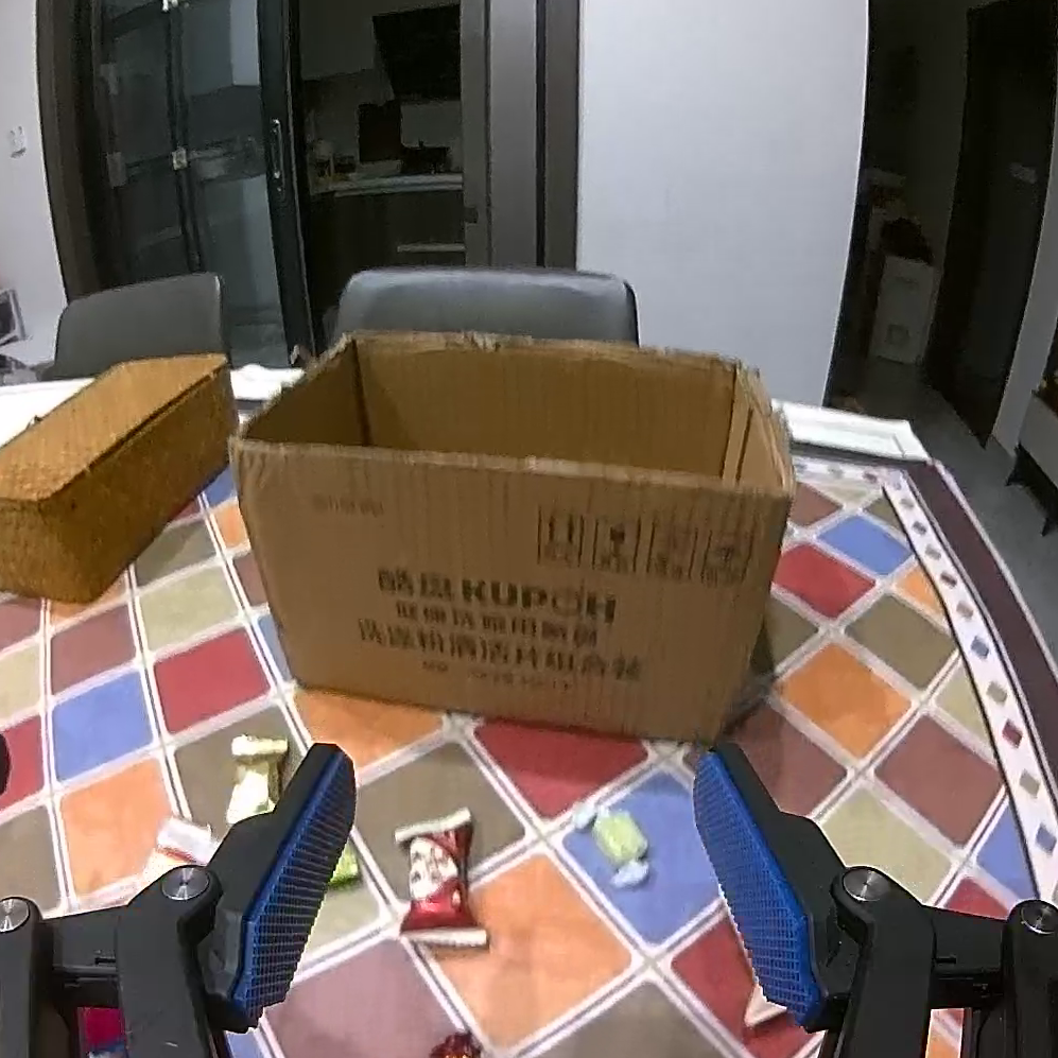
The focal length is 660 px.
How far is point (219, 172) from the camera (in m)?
1.379
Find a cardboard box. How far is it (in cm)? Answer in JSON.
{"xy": [512, 529], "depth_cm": 24.8}
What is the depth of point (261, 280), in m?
1.577
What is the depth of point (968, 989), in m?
0.054
